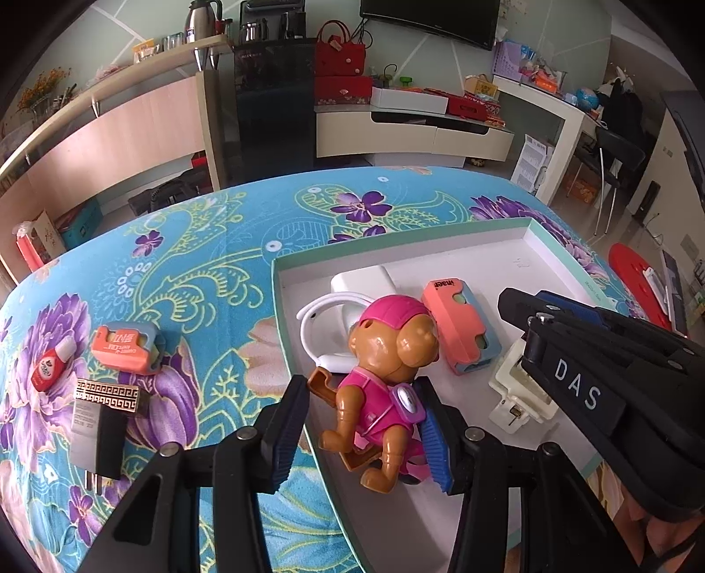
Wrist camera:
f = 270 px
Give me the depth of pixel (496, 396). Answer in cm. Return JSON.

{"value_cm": 16.1}

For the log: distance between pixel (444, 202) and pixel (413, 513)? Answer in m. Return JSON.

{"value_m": 0.317}

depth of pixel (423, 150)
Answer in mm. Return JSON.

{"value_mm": 1254}

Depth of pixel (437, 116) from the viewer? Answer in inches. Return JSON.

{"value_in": 44.0}

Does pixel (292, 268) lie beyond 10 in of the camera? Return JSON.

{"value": false}

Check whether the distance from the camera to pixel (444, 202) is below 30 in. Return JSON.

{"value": true}

